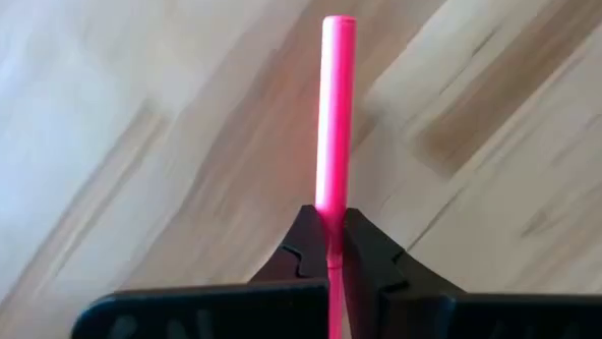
Please tell me the depth of the spot at x=27, y=269 as seen from the camera.
[A] 6.2 cm
[B] 13.3 cm
[C] 9.1 cm
[D] 4.2 cm
Answer: B
Please tell me the depth of the spot at x=595, y=165 as seen from the camera.
[A] 11.8 cm
[B] 7.9 cm
[C] 17.5 cm
[D] 26.0 cm
Answer: A
Please tell me the depth of the spot at x=217, y=245 as seen from the camera.
[A] 8.8 cm
[B] 12.9 cm
[C] 6.0 cm
Answer: B
Please tell me the depth of the spot at x=317, y=207 as seen from the camera.
[A] 10.2 cm
[B] 1.7 cm
[C] 5.5 cm
[D] 3.0 cm
Answer: A
Please tell me the depth of the spot at x=72, y=169 as seen from the camera.
[A] 19.5 cm
[B] 4.9 cm
[C] 12.3 cm
[D] 7.8 cm
Answer: C
Please tell me the depth of the spot at x=160, y=8 as seen from the camera.
[A] 6.2 cm
[B] 11.0 cm
[C] 3.5 cm
[D] 19.5 cm
Answer: B
Tell me how far into the scene the spot at x=84, y=303 sits, measured from the camera.
[A] 13.6 cm
[B] 9.6 cm
[C] 6.8 cm
Answer: A
